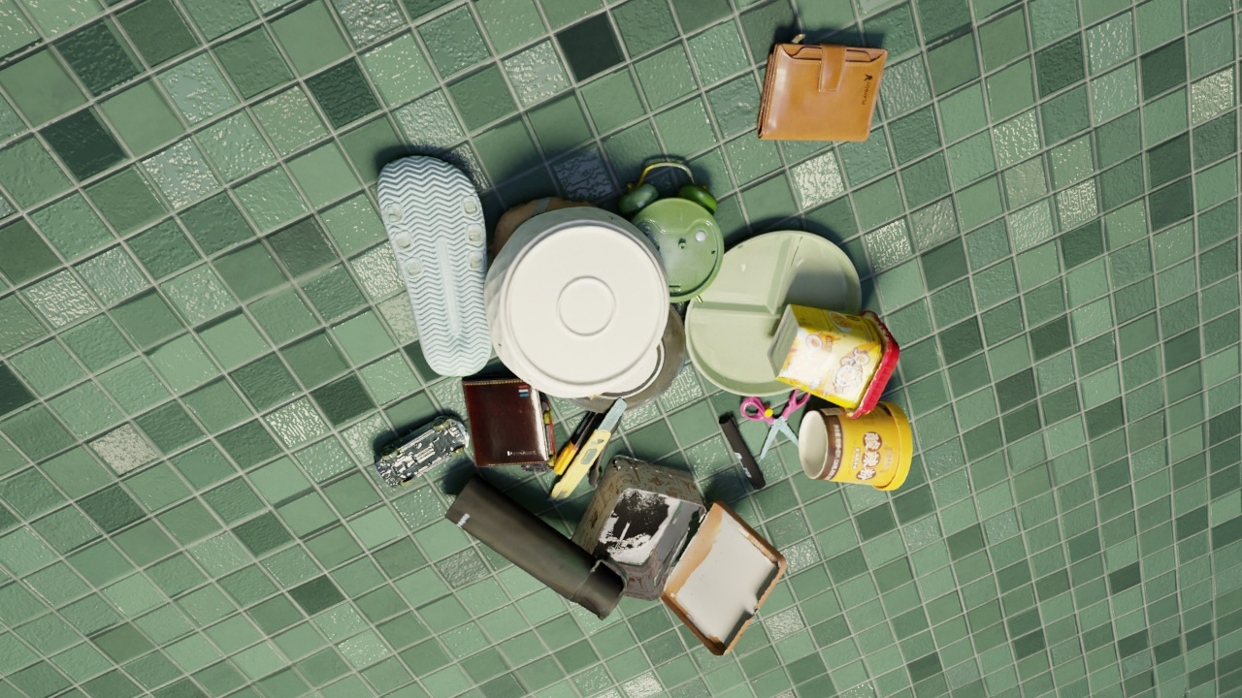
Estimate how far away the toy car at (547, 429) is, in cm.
112.6
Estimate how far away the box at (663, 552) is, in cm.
120.2
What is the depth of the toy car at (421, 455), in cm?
110.7
